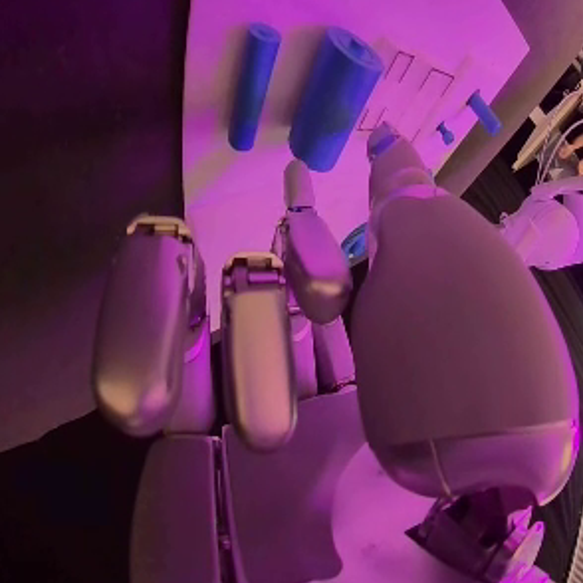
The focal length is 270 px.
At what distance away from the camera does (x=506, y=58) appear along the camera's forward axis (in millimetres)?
183

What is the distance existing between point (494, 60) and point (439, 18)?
139mm

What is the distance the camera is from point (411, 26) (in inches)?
4.63

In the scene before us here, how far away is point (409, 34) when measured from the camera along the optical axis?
0.12 m

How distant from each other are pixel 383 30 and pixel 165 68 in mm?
117

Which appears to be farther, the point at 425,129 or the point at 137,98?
the point at 425,129

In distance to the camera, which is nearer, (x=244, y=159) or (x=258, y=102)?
(x=258, y=102)

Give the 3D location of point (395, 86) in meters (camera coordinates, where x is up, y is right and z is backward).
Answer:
(0.105, 0.063, -0.140)

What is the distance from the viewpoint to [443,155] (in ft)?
1.03

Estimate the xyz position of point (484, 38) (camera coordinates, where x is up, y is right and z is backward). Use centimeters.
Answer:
(17.7, 16.3, -14.6)

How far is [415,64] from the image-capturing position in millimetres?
127

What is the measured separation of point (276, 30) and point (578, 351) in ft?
8.97

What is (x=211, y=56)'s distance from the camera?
0.09 meters

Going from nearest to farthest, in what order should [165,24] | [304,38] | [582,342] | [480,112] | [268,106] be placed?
[165,24] < [304,38] < [268,106] < [480,112] < [582,342]

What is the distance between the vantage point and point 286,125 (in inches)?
5.82

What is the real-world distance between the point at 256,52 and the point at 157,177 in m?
0.08

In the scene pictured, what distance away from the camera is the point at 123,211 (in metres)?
0.14

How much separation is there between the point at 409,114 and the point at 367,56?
0.297ft

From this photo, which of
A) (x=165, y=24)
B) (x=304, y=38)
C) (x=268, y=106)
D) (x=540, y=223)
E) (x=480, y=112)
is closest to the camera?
(x=165, y=24)

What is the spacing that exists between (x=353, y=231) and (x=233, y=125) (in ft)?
0.88

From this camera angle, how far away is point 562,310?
145.3 centimetres

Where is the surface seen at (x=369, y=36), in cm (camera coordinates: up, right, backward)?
(11.3, 3.8, -11.5)

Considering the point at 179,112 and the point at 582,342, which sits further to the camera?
the point at 582,342
